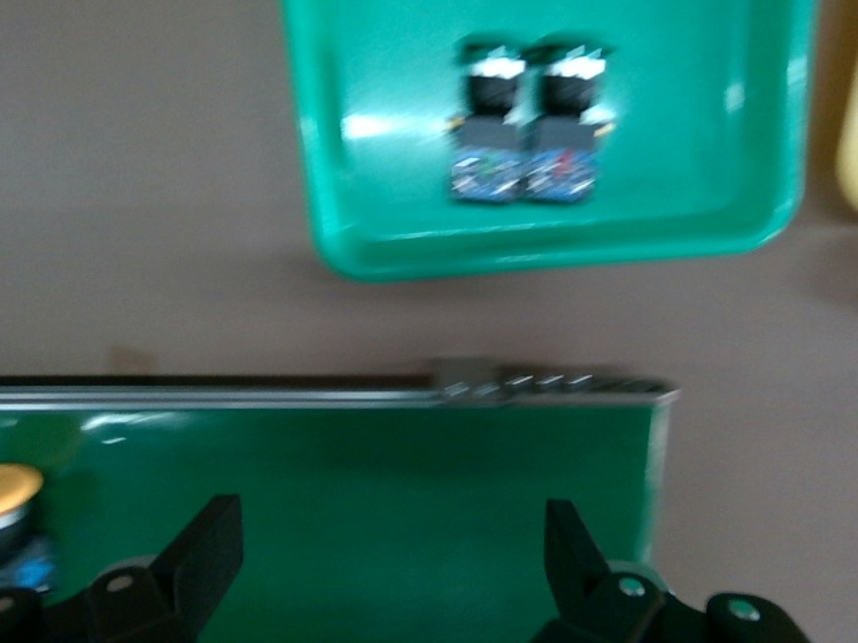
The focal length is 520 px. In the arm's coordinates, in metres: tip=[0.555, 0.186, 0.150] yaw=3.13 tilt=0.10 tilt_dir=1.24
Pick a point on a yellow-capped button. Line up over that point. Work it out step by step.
Yellow-capped button: at (22, 481)
Where the gripper would land: (413, 411)
Gap right in the image ~ -0.194 m
Gap up in the image ~ -0.033 m
Image right, in the arm's axes = (cos(yaw), sin(yaw)) = (cos(3.13), sin(3.13)) = (-1.000, 0.012)
Image up, in the arm's axes = (-sin(yaw), cos(yaw)) = (-0.012, -1.000)
Move = gap right * image right + gap up * image up = -0.194 * (-1.000, 0.012) + (-0.033) * (-0.012, -1.000) = (0.194, 0.031) m
New position = tip + move = (0.555, 0.186) + (0.194, 0.031) = (0.749, 0.217) m
Length of the move = sqrt(0.194**2 + 0.031**2) = 0.196 m
Lined up before the move (within 0.02 m)? 0.196 >= 0.02, so no
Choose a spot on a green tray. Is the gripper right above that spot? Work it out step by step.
Green tray: at (704, 94)
Where the gripper would land: (413, 411)
Gap right in the image ~ 0.155 m
Gap up in the image ~ 0.153 m
Image right, in the arm's axes = (cos(yaw), sin(yaw)) = (cos(3.13), sin(3.13)) = (-1.000, 0.012)
Image up, in the arm's axes = (-sin(yaw), cos(yaw)) = (-0.012, -1.000)
Move = gap right * image right + gap up * image up = 0.155 * (-1.000, 0.012) + 0.153 * (-0.012, -1.000) = (-0.157, -0.151) m
New position = tip + move = (0.555, 0.186) + (-0.157, -0.151) = (0.398, 0.035) m
Length of the move = sqrt((-0.157)**2 + (-0.151)**2) = 0.218 m
Lined up (within 0.02 m)? 0.218 >= 0.02, so no
